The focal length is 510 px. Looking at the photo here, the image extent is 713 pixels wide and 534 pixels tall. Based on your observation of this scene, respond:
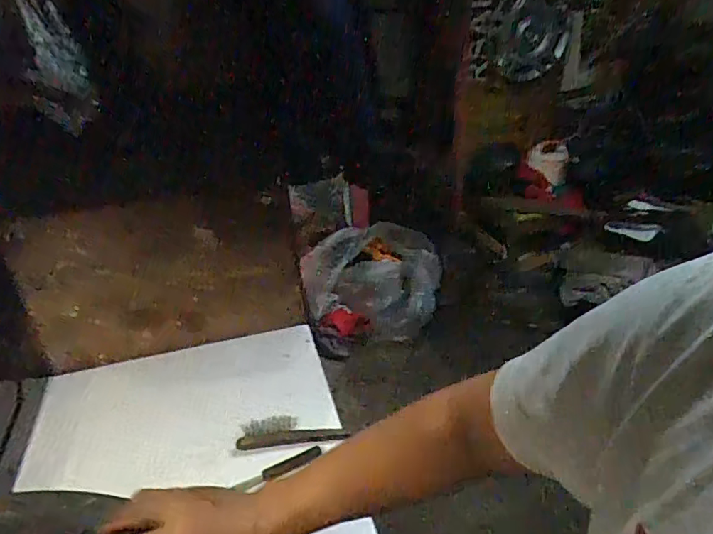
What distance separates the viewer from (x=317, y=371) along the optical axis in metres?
1.03

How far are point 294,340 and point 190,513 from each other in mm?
647

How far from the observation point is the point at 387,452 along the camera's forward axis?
0.45m

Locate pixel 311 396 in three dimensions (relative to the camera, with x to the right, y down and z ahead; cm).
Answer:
(-8.4, 24.4, 95.7)

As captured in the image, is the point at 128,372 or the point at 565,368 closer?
the point at 565,368

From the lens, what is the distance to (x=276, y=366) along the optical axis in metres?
1.01

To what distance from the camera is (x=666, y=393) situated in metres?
0.24

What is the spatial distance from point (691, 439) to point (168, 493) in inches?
15.89

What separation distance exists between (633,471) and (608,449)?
23 mm

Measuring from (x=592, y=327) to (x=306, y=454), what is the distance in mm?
649

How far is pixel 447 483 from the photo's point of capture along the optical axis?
0.44 m

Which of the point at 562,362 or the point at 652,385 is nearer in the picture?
the point at 652,385

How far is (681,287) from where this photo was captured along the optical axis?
252mm

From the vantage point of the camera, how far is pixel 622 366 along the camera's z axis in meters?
0.27

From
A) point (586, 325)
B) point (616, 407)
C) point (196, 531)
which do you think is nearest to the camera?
point (616, 407)

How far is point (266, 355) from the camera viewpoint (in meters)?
1.03

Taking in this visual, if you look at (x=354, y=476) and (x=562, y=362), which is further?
(x=354, y=476)

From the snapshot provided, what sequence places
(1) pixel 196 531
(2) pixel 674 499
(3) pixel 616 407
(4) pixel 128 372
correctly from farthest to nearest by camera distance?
(4) pixel 128 372
(1) pixel 196 531
(3) pixel 616 407
(2) pixel 674 499

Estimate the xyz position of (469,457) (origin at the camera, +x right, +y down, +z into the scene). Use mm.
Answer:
(96, 162, 433)

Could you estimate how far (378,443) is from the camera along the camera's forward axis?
45.1 cm

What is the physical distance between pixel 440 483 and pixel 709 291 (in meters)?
0.28

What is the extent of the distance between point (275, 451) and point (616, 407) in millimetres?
691

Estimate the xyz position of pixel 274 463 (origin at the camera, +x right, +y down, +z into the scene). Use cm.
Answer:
(-13.7, 32.7, 84.6)
